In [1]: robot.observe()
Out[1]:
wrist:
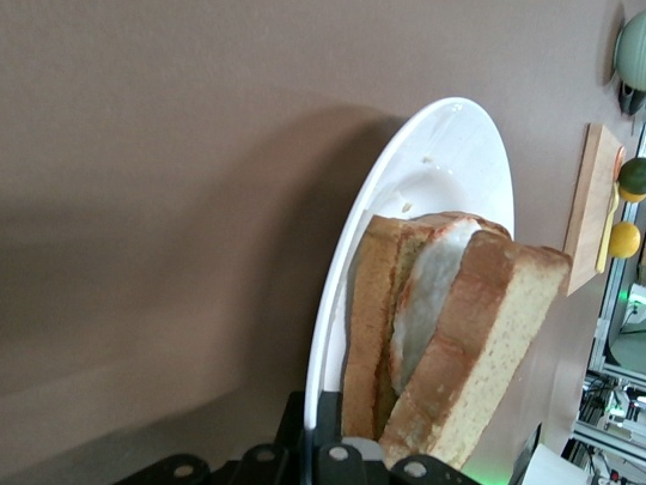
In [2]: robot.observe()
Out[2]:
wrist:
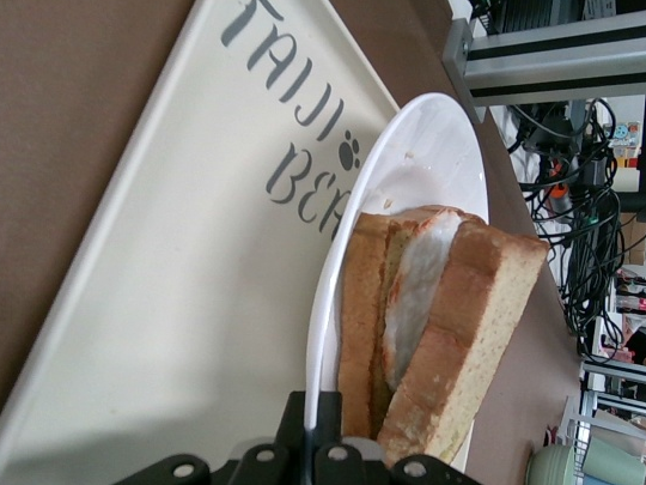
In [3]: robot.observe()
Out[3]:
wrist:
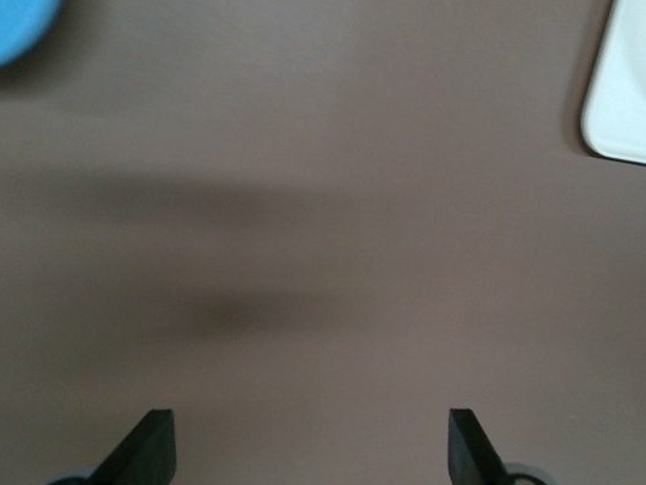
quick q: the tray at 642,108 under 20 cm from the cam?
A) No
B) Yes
A

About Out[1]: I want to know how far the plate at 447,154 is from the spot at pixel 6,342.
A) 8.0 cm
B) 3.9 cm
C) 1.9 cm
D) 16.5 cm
D

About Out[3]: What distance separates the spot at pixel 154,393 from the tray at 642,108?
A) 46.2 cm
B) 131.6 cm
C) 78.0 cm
A

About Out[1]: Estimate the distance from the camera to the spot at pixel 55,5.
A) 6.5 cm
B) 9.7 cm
B

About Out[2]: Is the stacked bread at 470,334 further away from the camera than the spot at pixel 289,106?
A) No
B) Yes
A

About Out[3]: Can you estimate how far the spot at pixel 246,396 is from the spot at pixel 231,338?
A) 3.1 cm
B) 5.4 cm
B

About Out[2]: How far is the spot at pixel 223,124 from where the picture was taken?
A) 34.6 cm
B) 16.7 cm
B

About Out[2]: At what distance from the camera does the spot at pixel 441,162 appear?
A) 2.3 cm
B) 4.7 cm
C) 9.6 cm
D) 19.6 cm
D

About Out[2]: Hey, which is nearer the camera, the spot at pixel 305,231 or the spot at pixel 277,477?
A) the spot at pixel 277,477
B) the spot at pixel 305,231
A

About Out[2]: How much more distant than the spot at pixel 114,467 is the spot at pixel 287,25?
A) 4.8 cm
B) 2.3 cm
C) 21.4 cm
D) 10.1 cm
A

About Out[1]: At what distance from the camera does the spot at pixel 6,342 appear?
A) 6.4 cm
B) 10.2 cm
B

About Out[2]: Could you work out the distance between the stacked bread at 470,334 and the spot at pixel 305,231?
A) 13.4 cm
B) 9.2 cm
B

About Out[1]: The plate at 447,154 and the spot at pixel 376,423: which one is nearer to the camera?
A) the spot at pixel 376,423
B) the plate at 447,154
A

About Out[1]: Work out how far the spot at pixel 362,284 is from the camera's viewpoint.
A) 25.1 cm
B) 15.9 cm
B

